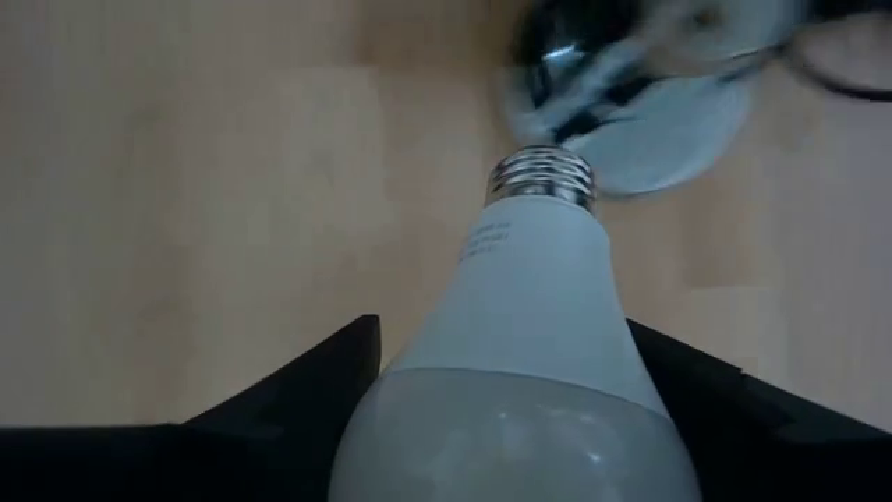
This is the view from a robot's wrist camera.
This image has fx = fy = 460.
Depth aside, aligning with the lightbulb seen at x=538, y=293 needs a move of 4 mm right and 24 mm up.
